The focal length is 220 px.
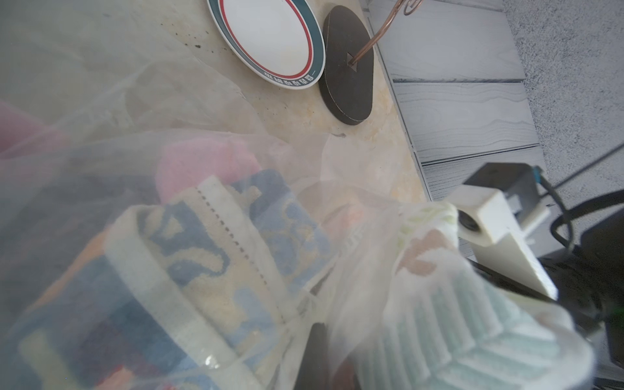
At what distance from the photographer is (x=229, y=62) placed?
27.1 centimetres

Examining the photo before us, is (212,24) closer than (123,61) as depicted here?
No

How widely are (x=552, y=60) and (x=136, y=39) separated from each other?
63.4 cm

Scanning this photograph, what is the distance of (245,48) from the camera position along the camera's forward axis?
0.275 m

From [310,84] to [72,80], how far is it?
0.250 meters

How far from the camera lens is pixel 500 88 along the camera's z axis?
17.48 inches

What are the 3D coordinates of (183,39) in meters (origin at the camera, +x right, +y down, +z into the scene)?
(-0.148, -0.169, 0.243)

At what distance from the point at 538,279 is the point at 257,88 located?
1.074 ft

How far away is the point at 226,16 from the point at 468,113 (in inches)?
19.73

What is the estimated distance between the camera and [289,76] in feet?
1.017

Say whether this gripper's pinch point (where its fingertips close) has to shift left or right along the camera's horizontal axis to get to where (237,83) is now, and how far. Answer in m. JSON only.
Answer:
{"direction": "left", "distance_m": 0.100}

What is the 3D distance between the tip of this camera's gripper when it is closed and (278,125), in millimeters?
264

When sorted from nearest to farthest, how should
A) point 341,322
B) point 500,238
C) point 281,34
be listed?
point 341,322 → point 500,238 → point 281,34

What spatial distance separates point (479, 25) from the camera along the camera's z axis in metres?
0.424

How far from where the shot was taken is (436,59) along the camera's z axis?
0.477 meters

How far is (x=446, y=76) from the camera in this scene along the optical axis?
0.480 m

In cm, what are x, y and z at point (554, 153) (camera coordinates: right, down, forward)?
(47.8, -9.2, 43.6)

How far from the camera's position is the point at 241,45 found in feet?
0.896

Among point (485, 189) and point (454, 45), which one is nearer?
point (485, 189)

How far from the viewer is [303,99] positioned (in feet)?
1.109

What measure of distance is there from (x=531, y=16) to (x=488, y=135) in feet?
0.648

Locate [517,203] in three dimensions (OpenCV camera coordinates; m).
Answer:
(0.118, 0.001, 0.128)

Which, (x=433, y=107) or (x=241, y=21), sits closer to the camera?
(x=241, y=21)

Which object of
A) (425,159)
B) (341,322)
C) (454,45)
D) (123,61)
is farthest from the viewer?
(425,159)

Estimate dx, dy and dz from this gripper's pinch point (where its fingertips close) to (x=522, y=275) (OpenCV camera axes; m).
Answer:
(0.138, -0.005, 0.051)

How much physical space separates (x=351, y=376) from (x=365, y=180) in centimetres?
34.3
